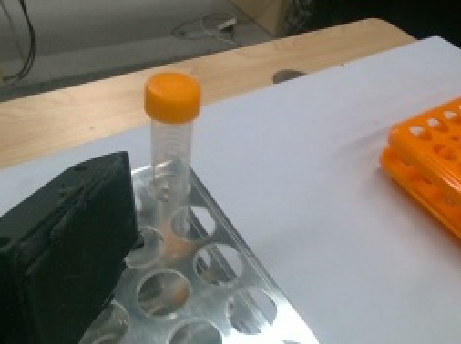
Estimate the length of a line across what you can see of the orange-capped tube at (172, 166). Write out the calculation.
Actual size ≈ 6.5 cm
Edges: (172, 73), (172, 230)
Apparent size = 230 - 73 = 157 px
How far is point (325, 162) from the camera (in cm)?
32.3
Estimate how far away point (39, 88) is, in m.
1.354
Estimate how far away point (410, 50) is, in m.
0.502
